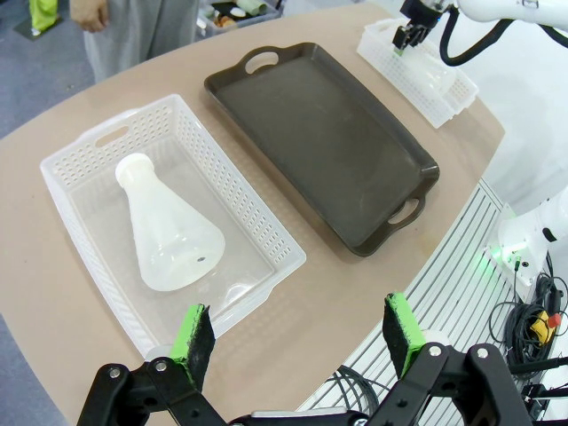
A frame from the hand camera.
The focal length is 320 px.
| farther item, the spot at pixel (82, 141) vs the spot at pixel (532, 294) | The spot at pixel (532, 294) |
| the spot at pixel (140, 67) range from camera | 49.9 centimeters |
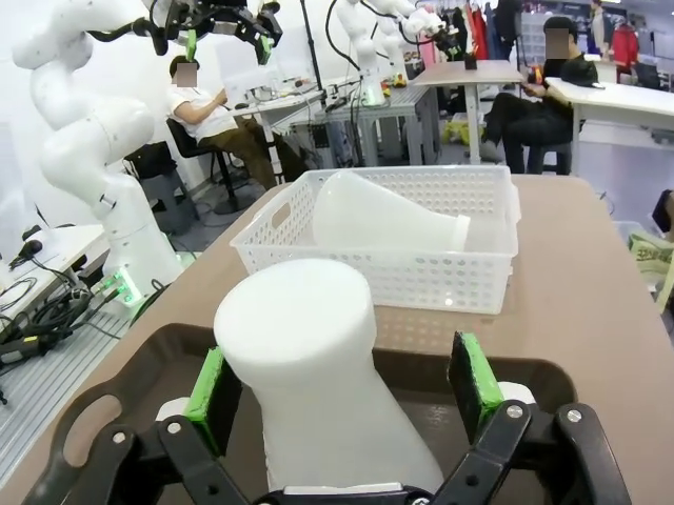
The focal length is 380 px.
| farther item, the spot at pixel (359, 291) vs the spot at pixel (399, 71) | The spot at pixel (399, 71) |
| the spot at pixel (612, 343) range from camera | 26.8 centimeters |
